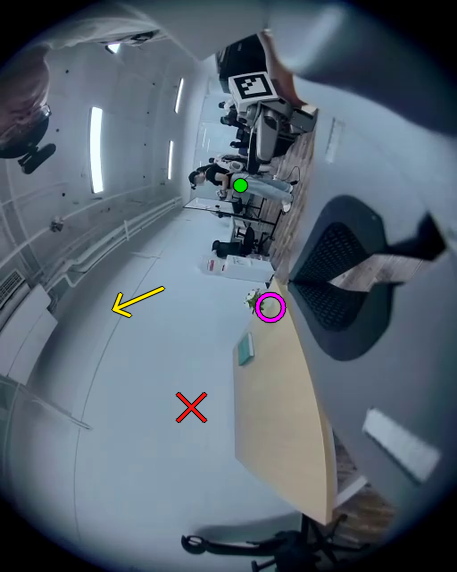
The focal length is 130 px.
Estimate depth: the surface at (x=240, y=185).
1.69 meters
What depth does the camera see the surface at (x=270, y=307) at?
0.67 meters
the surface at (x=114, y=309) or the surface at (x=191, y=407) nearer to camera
the surface at (x=191, y=407)
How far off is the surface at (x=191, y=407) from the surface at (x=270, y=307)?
1.08 meters
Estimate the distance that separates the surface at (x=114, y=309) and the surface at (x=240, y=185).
2.39 meters
